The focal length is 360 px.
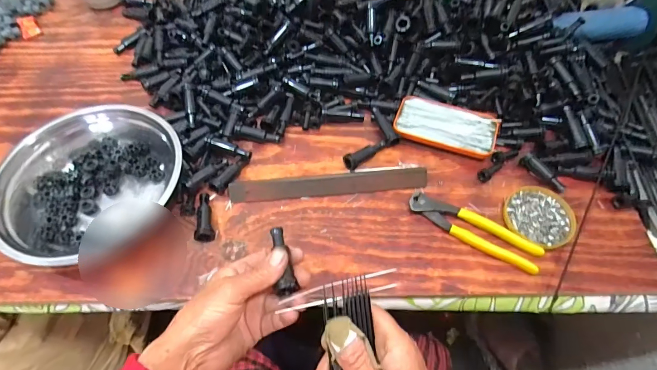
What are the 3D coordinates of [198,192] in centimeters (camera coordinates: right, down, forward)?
(-17.6, 1.1, 48.5)

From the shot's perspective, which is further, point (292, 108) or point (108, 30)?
point (108, 30)

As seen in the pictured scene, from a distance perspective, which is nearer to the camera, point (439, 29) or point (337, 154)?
point (337, 154)

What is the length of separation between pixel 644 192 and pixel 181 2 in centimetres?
85.1

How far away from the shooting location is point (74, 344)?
2.768 ft

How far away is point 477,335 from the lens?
1.084 meters

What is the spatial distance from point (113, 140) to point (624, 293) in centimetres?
70.7

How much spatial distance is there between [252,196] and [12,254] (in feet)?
0.881

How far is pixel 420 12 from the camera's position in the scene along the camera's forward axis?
0.598m

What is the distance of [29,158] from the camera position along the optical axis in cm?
46.3

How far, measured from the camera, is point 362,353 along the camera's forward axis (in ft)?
0.851

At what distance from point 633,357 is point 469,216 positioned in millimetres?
619

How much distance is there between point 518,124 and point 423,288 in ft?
1.000

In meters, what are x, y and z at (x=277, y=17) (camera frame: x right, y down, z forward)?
(-0.087, -0.287, 0.615)

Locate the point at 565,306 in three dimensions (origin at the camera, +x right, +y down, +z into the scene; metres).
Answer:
(0.291, 0.149, 0.440)

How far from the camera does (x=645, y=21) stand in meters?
0.589

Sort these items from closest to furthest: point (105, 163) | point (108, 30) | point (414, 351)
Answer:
point (414, 351)
point (105, 163)
point (108, 30)

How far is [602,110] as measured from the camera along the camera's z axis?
551mm

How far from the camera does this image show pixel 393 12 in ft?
1.981

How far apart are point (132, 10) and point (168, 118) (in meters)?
0.340

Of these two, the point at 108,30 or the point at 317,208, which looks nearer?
the point at 317,208

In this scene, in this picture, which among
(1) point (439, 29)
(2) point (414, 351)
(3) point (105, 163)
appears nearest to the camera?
(2) point (414, 351)

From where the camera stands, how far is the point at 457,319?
1.126 meters
